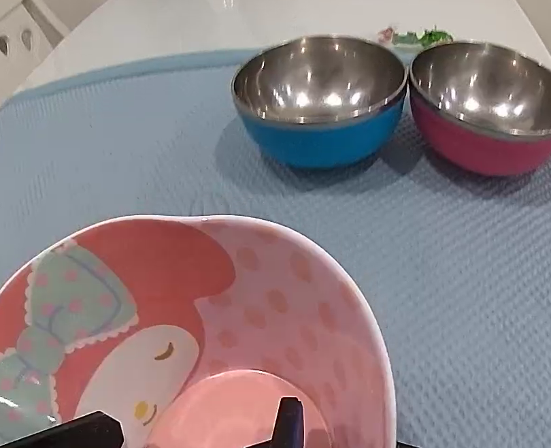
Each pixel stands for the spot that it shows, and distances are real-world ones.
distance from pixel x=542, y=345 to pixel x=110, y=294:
21.8cm
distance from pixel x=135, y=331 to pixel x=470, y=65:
29.1cm
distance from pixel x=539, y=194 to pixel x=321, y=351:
22.8cm
